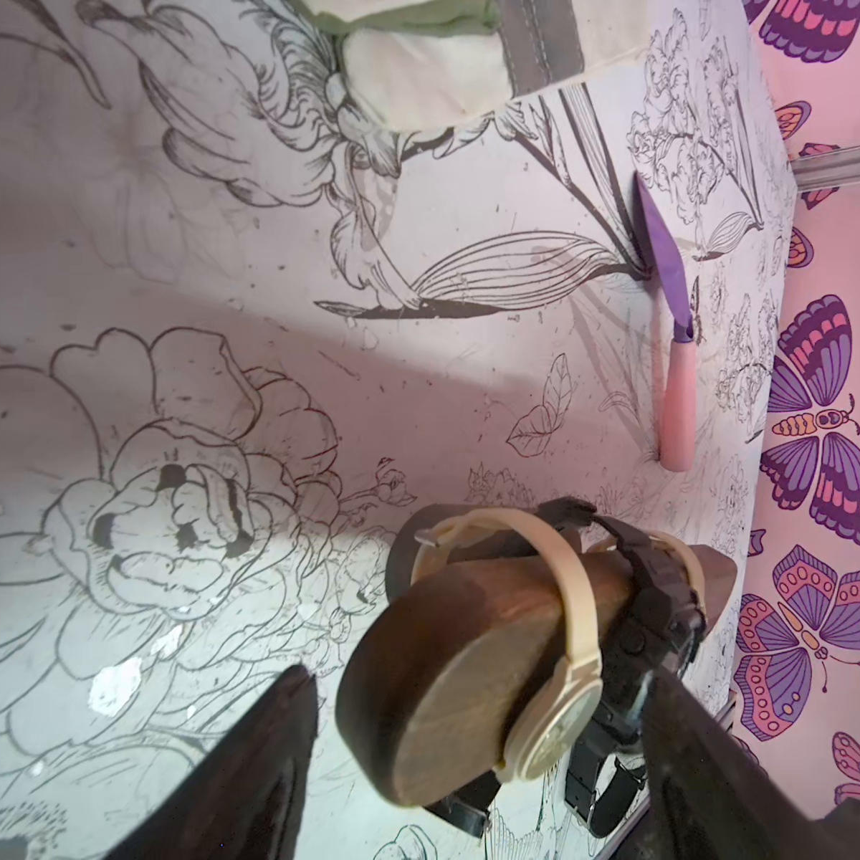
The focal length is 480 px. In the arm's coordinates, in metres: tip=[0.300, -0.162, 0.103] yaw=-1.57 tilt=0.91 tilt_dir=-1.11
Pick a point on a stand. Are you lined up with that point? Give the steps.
Stand: pixel (428, 716)
Where the gripper would land if lowered straight down: (466, 684)
Gap right in the image ≈ -0.009 m
Gap up in the image ≈ -0.003 m
Image right, in the arm's axes = (cos(yaw), sin(yaw)) = (cos(-1.57), sin(-1.57)) = (0.001, -1.000)
Image up, in the arm's axes = (-sin(yaw), cos(yaw)) = (1.000, 0.001)
Move = gap right × image right + gap up × image up = -0.009 × (0.001, -1.000) + (-0.003) × (1.000, 0.001) = (-0.003, 0.009) m
Goal = tip + move = (0.300, -0.162) + (-0.003, 0.009) = (0.297, -0.153) m
Distance to move = √((-0.003)² + 0.009²) = 0.009 m
Lined up (within 0.02 m)? 0.009 < 0.02, so yes
